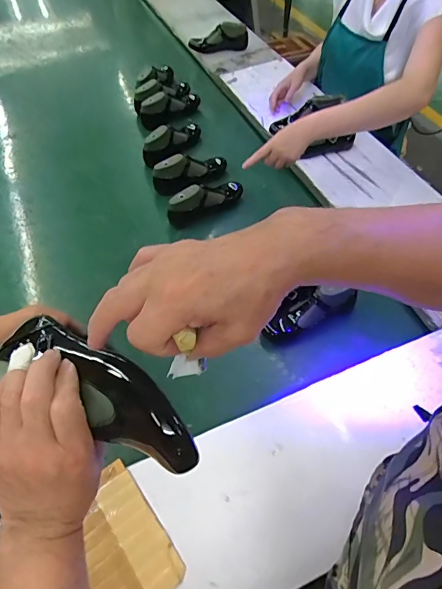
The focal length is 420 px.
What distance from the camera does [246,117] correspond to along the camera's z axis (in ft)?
4.233

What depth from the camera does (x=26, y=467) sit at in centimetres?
30.0

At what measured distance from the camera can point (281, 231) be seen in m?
0.293

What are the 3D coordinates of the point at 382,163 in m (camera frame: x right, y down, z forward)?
(0.412, -0.333, 1.058)

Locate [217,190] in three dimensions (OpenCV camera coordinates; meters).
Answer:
(-0.009, -0.257, 1.028)

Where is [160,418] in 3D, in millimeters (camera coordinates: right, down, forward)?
(-46, 96, 321)

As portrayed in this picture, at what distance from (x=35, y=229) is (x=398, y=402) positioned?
2.961 ft

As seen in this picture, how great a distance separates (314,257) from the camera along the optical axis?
28.8 centimetres

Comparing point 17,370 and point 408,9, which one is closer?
point 17,370

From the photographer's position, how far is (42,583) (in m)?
0.298

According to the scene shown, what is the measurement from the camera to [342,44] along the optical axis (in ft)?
3.682

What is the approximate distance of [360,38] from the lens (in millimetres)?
1059

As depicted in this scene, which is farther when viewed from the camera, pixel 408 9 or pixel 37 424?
pixel 408 9

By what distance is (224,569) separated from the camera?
0.580m

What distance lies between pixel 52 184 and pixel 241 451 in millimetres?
938

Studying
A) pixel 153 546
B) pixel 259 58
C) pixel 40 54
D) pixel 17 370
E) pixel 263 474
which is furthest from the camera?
pixel 40 54

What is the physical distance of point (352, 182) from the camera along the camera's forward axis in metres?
1.032

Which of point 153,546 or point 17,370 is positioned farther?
point 153,546

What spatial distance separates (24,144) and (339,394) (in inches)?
48.86

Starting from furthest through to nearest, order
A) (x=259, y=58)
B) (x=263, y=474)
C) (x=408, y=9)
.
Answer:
(x=259, y=58) → (x=408, y=9) → (x=263, y=474)

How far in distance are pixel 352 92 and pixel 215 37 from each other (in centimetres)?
62.5

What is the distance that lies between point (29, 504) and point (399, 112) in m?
0.938

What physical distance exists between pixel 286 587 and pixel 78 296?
699 millimetres
